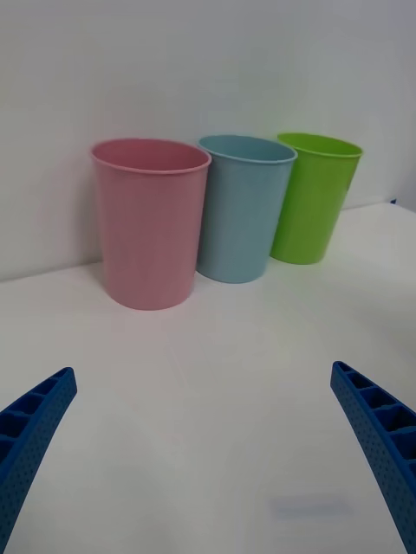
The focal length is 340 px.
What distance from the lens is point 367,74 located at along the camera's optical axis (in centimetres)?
71.8

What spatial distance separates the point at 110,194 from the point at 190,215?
0.358 ft

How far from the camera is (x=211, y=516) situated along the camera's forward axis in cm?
29.7

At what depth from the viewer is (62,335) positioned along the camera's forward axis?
1.562 ft

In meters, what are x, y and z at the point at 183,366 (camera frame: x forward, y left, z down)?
(0.445, 0.031, 0.115)

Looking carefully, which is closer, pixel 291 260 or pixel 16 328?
pixel 16 328

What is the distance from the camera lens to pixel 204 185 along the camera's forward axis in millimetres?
486

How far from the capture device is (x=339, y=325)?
21.19 inches

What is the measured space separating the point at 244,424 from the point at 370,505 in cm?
13.6

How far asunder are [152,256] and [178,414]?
0.213m

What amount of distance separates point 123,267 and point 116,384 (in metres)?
0.169

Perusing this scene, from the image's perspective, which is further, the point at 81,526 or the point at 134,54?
the point at 134,54

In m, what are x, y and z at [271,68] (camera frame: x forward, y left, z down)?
(0.599, -0.115, -0.373)

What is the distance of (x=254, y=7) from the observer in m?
0.527

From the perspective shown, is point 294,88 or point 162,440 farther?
point 294,88

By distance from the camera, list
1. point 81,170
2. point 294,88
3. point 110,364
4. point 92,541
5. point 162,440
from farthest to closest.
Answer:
point 294,88 > point 81,170 > point 110,364 > point 162,440 > point 92,541

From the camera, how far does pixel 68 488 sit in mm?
308

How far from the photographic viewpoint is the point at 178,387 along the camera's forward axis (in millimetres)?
415

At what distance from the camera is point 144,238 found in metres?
0.462

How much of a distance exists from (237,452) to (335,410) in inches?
5.28

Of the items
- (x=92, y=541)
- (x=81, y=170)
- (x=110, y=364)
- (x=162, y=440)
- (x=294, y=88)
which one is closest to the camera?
(x=92, y=541)

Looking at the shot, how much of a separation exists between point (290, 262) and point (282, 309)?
0.161m

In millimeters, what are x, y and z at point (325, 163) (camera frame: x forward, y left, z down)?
(577, -202, -197)
